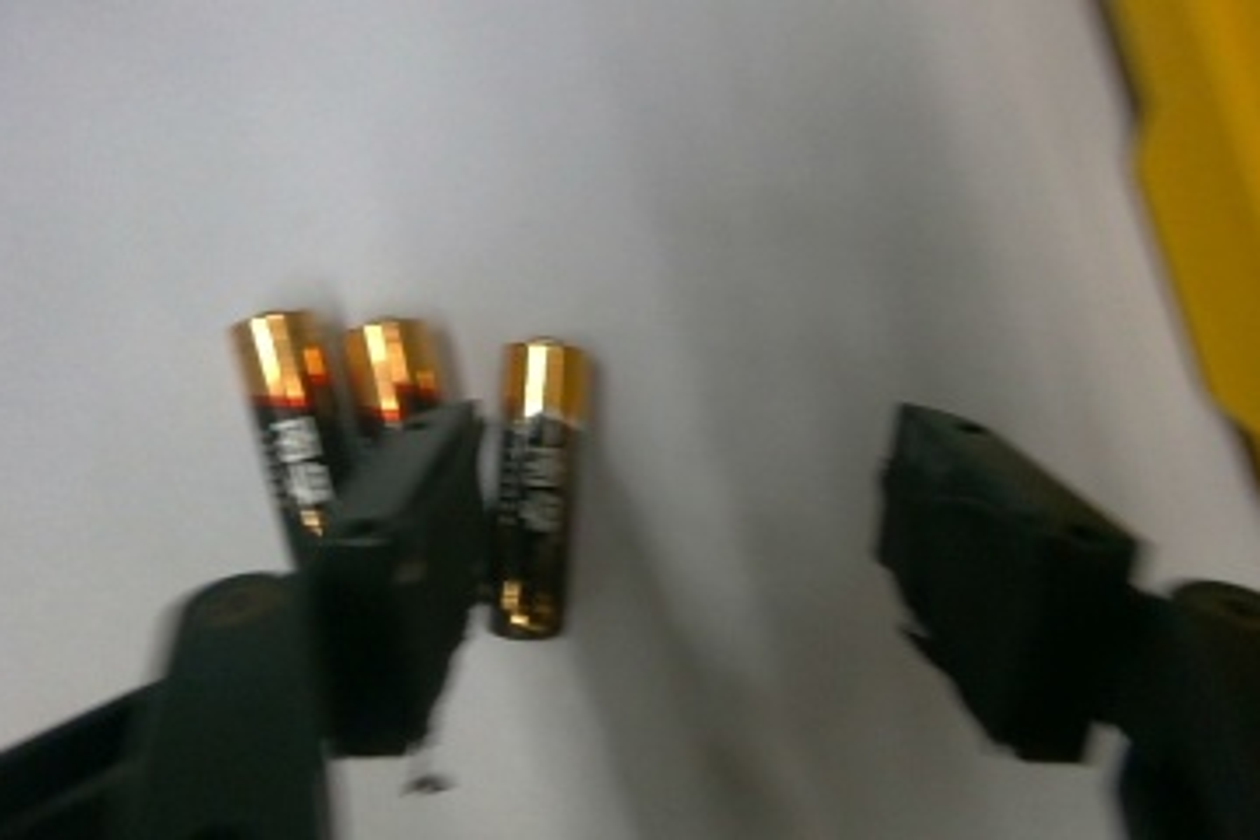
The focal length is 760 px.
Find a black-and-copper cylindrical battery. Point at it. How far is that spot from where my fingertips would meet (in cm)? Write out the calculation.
Where the fingertips would meet: pixel (668, 463), depth: about 11.2 cm
Black-and-copper cylindrical battery: pixel (544, 407), depth: about 12.7 cm
Ahead = object depth - fingertip depth = 12.7 - 11.2 = 1.5 cm
Right of the fingertips: about -1.9 cm
Down from the fingertips: about -0.8 cm
Straight-line distance = sqrt(ahead^2 + right^2 + down^2) = sqrt(1.5^2 + (-1.9)^2 + (-0.8)^2) = 2.5 cm
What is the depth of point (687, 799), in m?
0.141
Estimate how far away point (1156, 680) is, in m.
0.063
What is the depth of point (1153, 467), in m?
0.147
